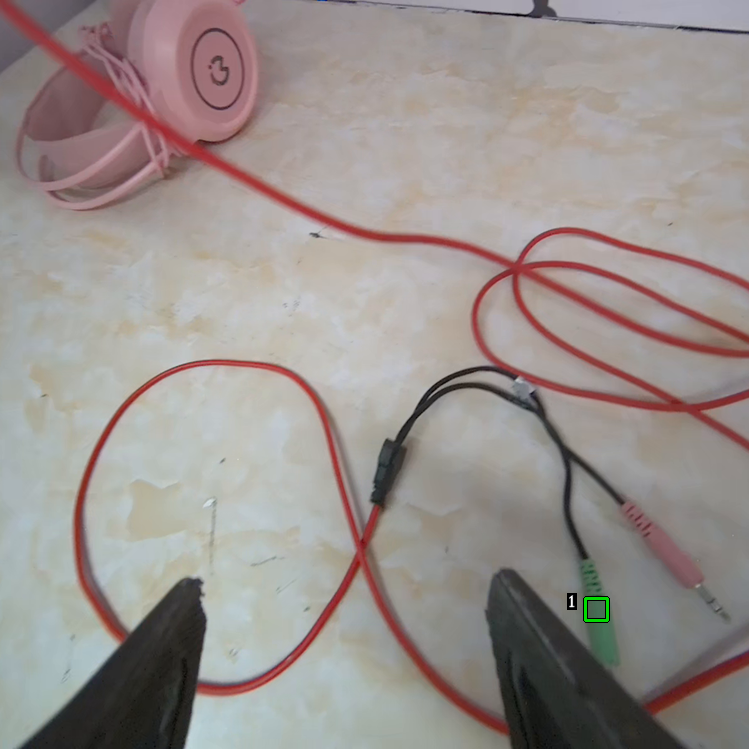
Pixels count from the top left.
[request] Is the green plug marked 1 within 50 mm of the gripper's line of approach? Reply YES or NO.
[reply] NO
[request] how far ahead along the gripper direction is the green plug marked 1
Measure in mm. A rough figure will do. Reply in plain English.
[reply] About 45 mm, forward only.
